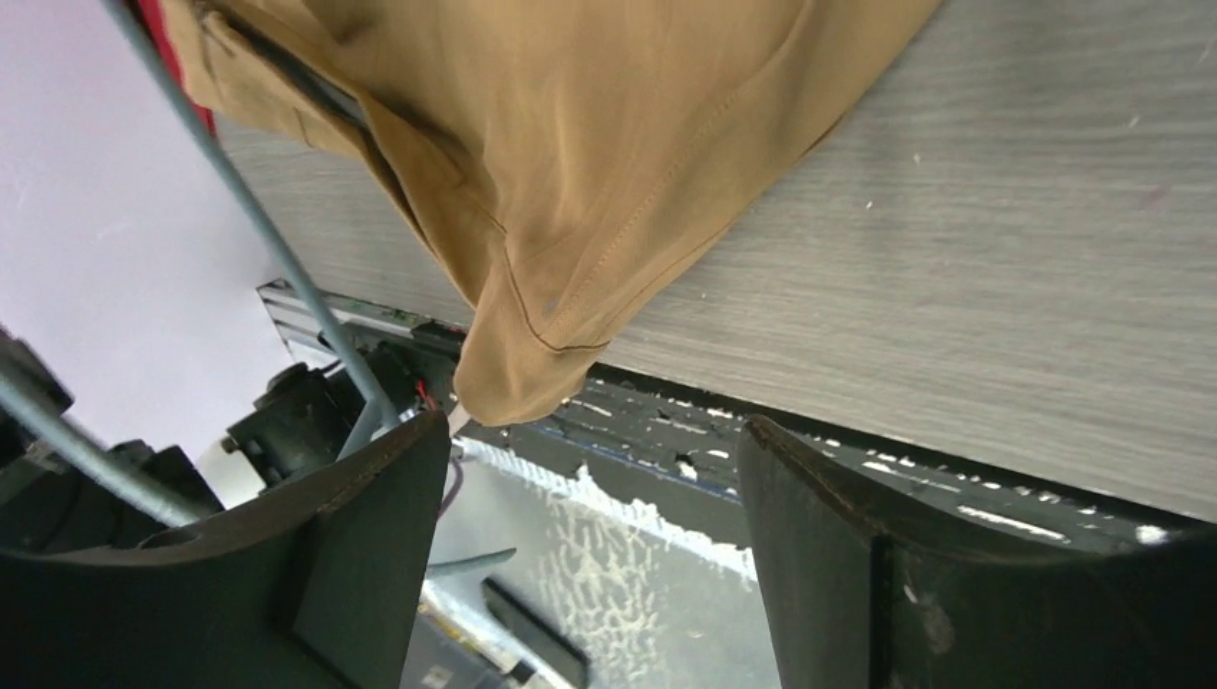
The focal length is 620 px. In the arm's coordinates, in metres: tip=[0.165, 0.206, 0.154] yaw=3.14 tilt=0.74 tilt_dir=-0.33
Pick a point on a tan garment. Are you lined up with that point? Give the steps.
Tan garment: at (571, 129)
Going straight down, the gripper lands at: (839, 222)
Error right in the image ≈ -0.115 m
Error up in the image ≈ 0.018 m
Image right, in the arm's axes = (cos(yaw), sin(yaw)) = (cos(3.14), sin(3.14)) = (-1.000, 0.002)
Image up, in the arm's axes = (-sin(yaw), cos(yaw)) = (-0.002, -1.000)
Move = error right × image right + error up × image up = -0.115 × (-1.000, 0.002) + 0.018 × (-0.002, -1.000) = (0.115, -0.018) m
Target = tip + move = (0.165, 0.206) + (0.115, -0.018) = (0.280, 0.188) m
Distance to move = √(0.115² + (-0.018)²) = 0.116 m
Lined up (within 0.02 m)? 0.116 ≥ 0.02, so no
